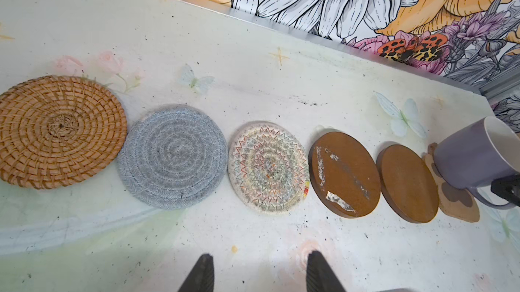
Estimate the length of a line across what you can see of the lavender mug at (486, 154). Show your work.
Real size ~ 11.2 cm
Edges: (467, 189), (505, 123)
Size in pixels = sqrt((505 - 467)**2 + (189 - 123)**2) = 76 px
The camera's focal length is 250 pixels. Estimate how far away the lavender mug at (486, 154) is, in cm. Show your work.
Depth = focal length * real size / size in pixels = 250 * 11.2 / 76 = 36.8 cm
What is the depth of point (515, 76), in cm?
61.4
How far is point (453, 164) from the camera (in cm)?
39.0
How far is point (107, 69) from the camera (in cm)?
27.8
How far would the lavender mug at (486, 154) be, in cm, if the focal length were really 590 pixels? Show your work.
Depth = focal length * real size / size in pixels = 590 * 11.2 / 76 = 86.9 cm
